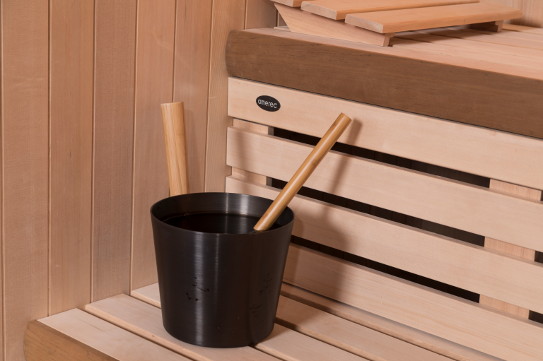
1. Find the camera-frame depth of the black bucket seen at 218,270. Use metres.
1.30
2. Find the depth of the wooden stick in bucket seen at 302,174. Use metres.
1.40
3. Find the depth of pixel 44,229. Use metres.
1.40
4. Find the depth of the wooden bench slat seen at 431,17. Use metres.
1.59
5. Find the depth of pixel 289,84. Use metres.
1.56
